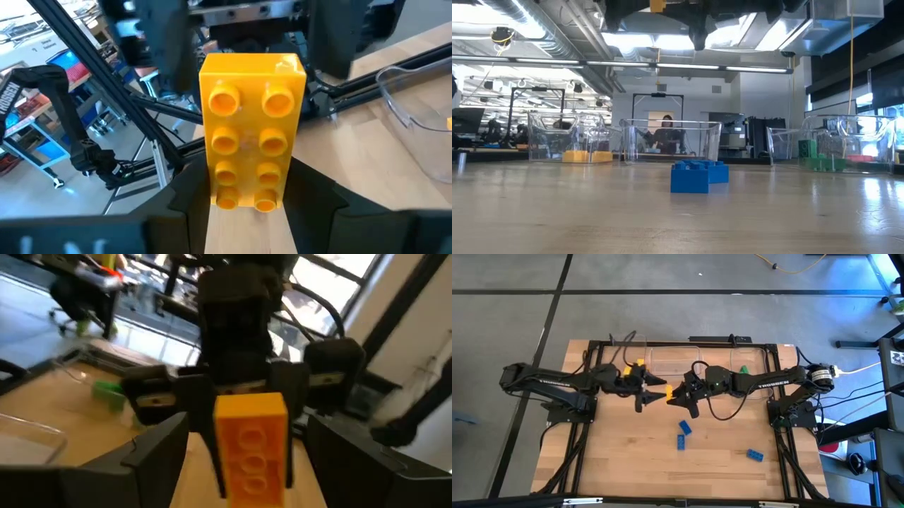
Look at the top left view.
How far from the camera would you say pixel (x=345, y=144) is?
Roughly 41.2 centimeters.
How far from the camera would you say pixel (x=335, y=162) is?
Roughly 39.4 centimeters.
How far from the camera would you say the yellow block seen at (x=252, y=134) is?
Roughly 7.8 centimeters.
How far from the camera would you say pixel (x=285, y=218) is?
Roughly 36.2 centimeters.
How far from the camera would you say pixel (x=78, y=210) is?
Roughly 235.2 centimeters.
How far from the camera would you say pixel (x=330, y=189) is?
Roughly 6.8 centimeters.
